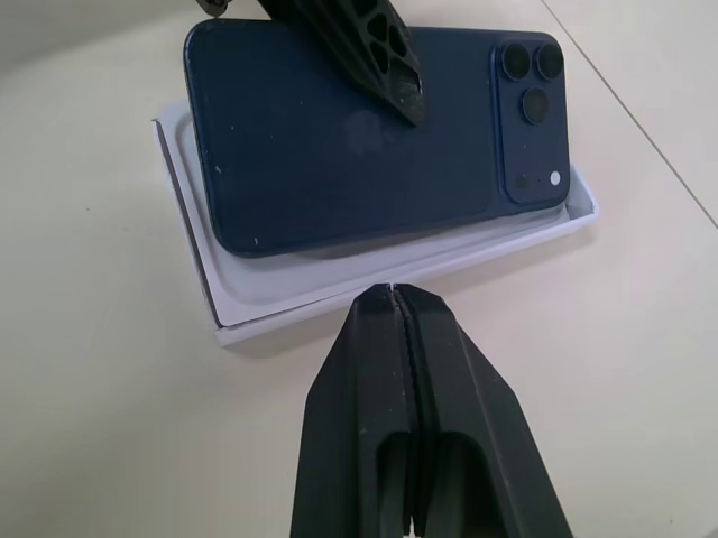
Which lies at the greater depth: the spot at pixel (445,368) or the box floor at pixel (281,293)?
The box floor at pixel (281,293).
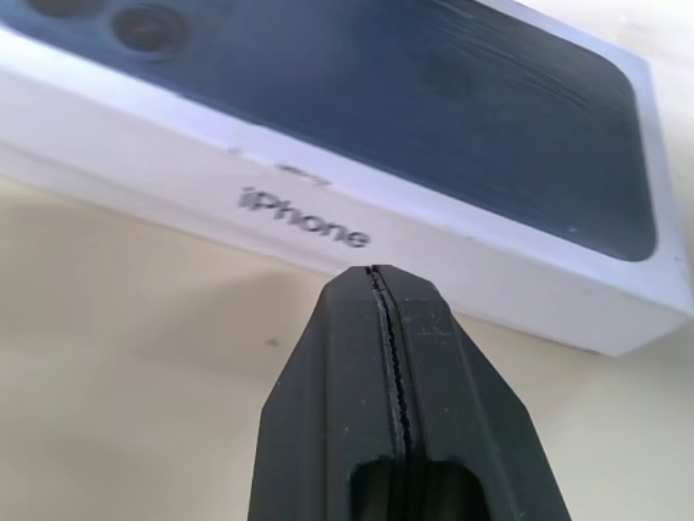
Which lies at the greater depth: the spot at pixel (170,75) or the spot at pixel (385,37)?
The spot at pixel (385,37).
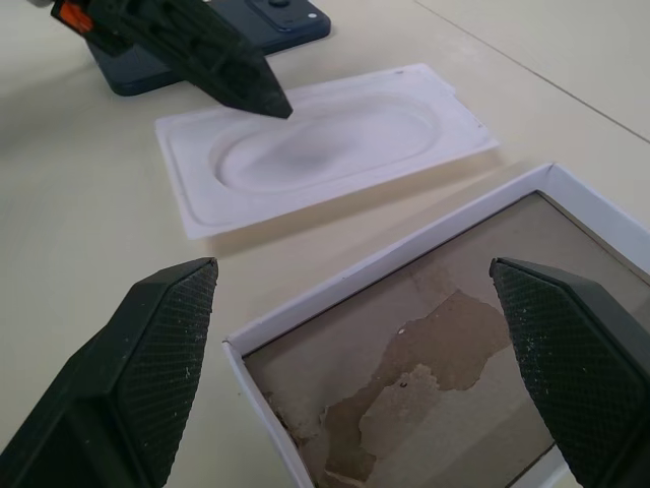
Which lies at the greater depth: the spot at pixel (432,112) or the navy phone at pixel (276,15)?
The navy phone at pixel (276,15).
